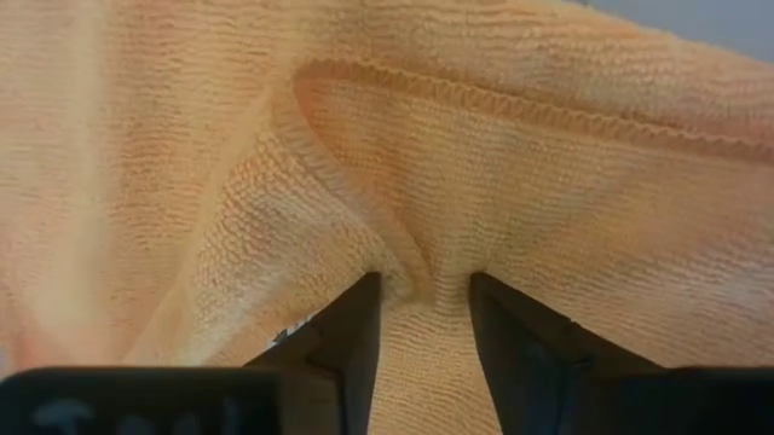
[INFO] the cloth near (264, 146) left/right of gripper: Left.
